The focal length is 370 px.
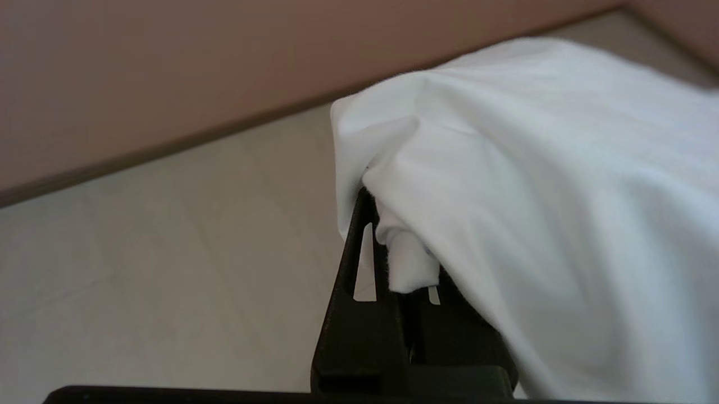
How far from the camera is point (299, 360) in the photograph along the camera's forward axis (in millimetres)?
795

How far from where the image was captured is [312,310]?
85.6cm

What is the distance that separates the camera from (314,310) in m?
0.854
